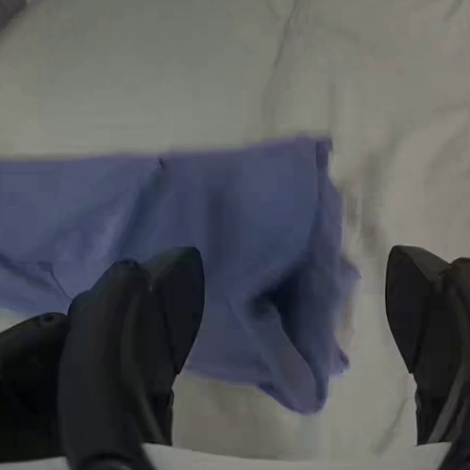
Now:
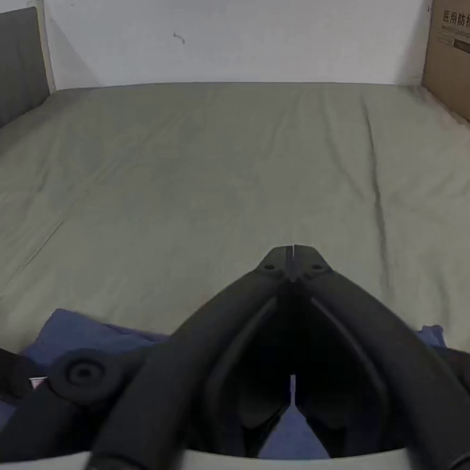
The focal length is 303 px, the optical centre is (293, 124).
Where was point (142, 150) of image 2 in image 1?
[88, 17]
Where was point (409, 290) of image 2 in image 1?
[290, 103]
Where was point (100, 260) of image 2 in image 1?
[32, 111]
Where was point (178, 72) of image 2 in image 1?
out of view
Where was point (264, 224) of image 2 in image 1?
[166, 51]
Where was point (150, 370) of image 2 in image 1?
on the gripper
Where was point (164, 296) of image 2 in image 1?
[66, 126]
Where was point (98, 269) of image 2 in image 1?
[29, 119]
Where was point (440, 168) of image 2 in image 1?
out of view
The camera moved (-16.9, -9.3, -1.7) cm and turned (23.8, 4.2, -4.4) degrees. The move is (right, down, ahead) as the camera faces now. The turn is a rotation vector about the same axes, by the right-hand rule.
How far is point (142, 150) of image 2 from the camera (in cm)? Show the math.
In image 1: (88, 17)
Lens distortion: too large to triangulate
Depth by eye: about 58.7 cm
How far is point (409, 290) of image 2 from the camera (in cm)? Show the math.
In image 1: (290, 103)
Lens distortion: too large to triangulate
Depth by eye: about 31.2 cm
